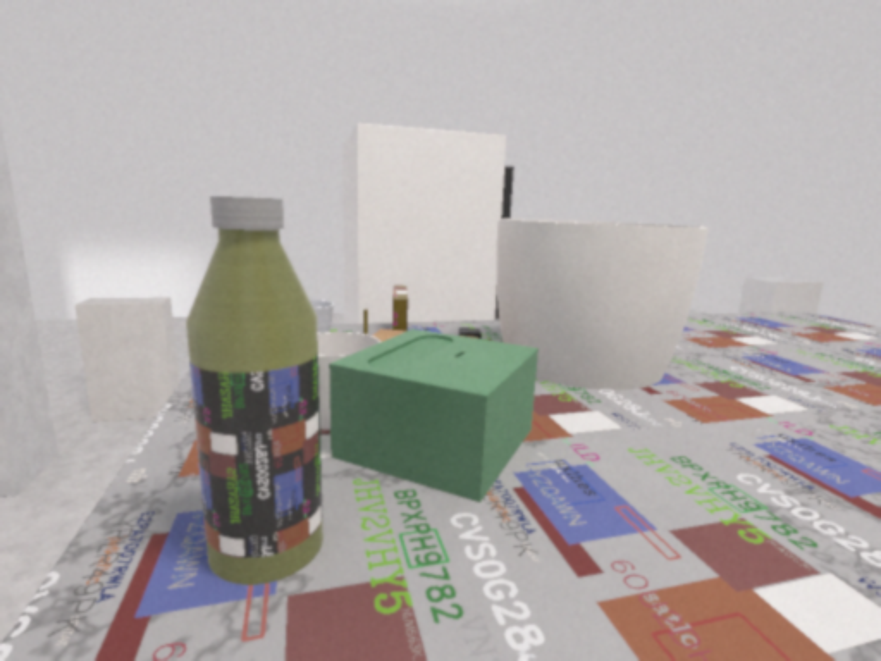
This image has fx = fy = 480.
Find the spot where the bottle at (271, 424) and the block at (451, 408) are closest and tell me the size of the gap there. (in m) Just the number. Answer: 0.061
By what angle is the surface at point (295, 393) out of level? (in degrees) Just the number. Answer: 90
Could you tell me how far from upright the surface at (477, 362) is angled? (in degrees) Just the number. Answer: 90
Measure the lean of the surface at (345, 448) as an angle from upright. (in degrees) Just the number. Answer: 0
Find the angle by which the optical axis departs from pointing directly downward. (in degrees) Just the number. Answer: 76
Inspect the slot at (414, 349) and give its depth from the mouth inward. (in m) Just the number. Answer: 0.003
